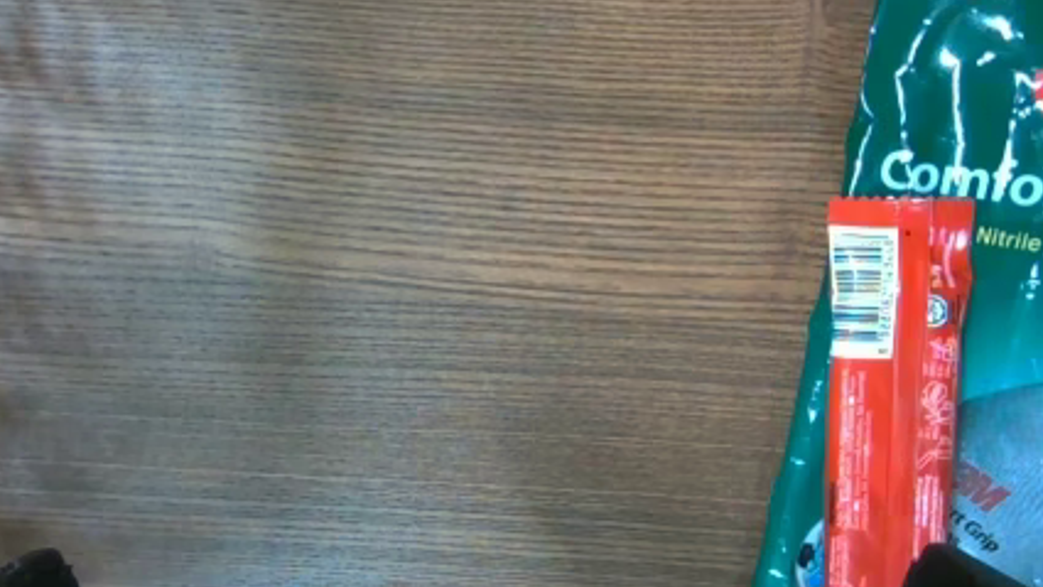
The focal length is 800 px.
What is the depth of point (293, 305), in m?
0.225
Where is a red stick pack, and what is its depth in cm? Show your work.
Pixel: (896, 237)
Edges: (827, 473), (949, 478)
Span in pixels = √((949 - 827)² + (478 - 473)²) = 122 px
Physical span ≈ 2.8 cm
Depth = focal length · physical span / span in pixels = 800 · 2.8 / 122 = 18.4 cm
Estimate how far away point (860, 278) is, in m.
0.193
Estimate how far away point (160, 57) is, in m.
0.224
